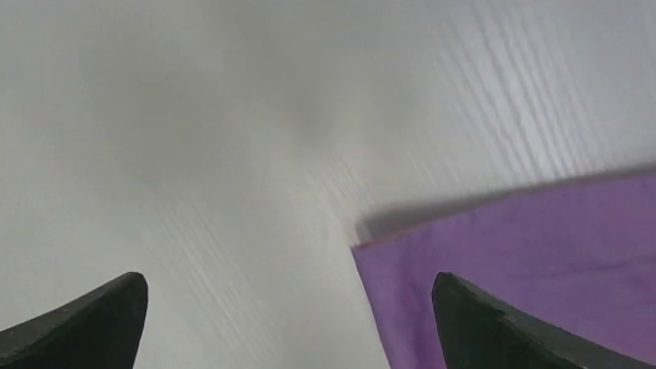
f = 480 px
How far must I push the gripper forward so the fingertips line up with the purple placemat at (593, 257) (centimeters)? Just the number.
5
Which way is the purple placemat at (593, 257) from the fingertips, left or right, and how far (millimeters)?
right: 150
